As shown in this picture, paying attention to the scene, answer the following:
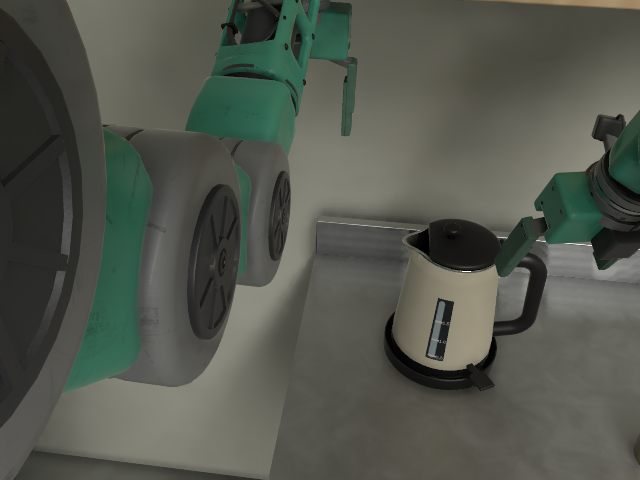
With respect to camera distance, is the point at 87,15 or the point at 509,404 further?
the point at 87,15

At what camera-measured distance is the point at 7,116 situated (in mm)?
97

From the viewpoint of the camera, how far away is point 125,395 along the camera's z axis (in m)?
1.587

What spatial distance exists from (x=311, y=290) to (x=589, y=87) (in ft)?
1.882

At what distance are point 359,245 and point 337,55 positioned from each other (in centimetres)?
53.1

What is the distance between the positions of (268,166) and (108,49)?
30.36 inches

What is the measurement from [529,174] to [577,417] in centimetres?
41.6

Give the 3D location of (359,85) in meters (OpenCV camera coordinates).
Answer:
(0.066, -0.257, 1.000)

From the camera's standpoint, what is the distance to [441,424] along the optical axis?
86.7cm

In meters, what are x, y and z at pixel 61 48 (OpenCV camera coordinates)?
(-0.049, -0.036, 0.113)

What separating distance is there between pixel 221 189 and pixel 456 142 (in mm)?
861

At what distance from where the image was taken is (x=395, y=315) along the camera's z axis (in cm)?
95.5

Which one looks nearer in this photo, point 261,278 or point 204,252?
point 204,252

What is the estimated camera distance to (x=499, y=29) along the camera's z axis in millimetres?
919

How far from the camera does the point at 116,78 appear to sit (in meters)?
1.046

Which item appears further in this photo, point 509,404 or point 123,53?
point 123,53

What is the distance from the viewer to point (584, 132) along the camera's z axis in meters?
1.000

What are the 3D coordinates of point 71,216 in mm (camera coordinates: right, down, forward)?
(-49, -5, 117)

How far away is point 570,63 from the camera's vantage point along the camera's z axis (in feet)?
3.072

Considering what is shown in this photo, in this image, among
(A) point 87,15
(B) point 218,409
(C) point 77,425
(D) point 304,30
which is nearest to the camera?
(D) point 304,30

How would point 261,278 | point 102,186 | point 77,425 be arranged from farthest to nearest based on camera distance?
point 77,425 > point 261,278 > point 102,186

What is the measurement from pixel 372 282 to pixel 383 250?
0.245ft

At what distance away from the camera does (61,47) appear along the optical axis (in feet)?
0.370
